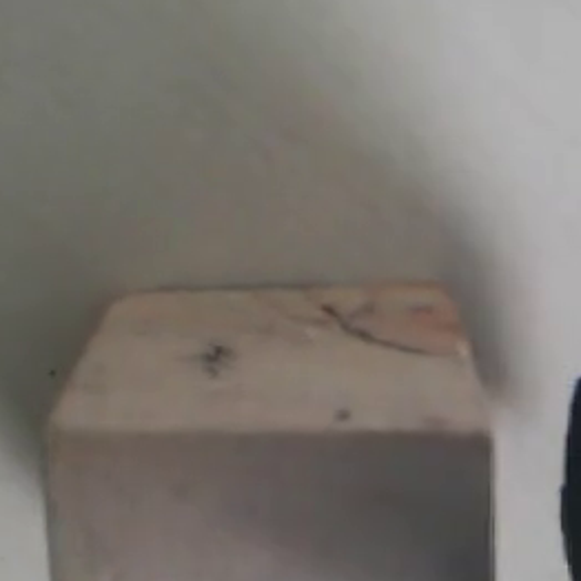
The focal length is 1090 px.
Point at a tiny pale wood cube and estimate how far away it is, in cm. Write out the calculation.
Pixel: (271, 500)
Opposite edges: (47, 507), (493, 507)
Apparent size = 493 - 47 = 446 px
Actual size ~ 4.0 cm
Distance from the camera = focal length * actual size / apparent size = 1090 * 4.0 / 446 = 9.8 cm
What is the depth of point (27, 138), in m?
0.14
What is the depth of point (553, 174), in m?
0.13
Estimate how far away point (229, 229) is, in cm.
13.5
